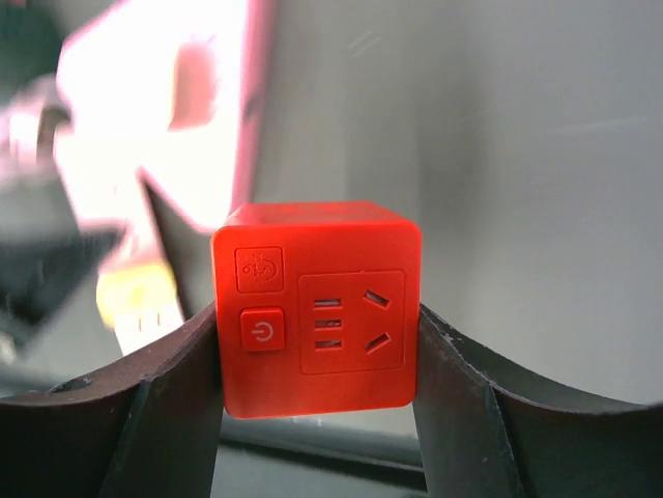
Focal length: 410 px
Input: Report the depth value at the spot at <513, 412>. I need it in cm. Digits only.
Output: 6.3
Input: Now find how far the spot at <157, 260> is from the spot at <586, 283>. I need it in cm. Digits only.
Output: 26.2
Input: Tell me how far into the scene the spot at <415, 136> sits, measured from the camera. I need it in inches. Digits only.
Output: 8.4
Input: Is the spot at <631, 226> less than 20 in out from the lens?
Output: yep
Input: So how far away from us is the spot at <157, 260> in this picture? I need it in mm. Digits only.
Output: 282
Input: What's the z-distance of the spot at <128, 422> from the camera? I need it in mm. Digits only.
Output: 66
